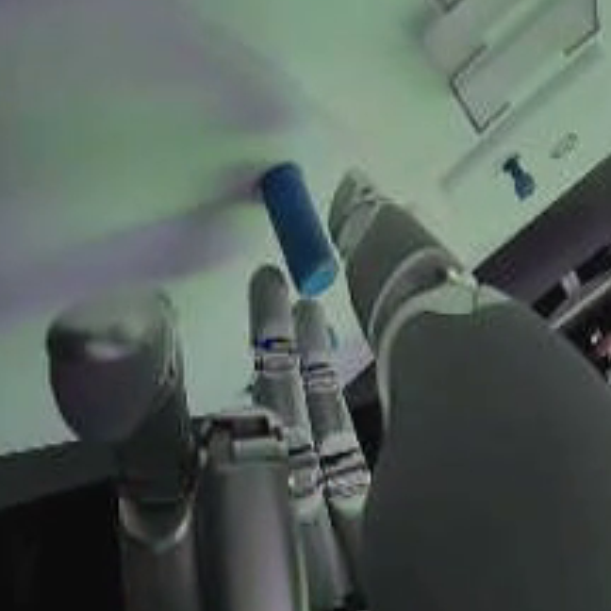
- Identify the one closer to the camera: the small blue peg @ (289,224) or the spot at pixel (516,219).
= small blue peg @ (289,224)
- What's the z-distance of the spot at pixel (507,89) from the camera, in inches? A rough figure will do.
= 5
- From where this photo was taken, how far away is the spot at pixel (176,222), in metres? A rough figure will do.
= 0.15
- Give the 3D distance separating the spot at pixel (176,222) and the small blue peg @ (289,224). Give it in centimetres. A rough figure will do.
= 5
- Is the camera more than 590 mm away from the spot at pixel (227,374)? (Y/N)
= N
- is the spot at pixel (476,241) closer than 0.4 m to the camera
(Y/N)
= Y
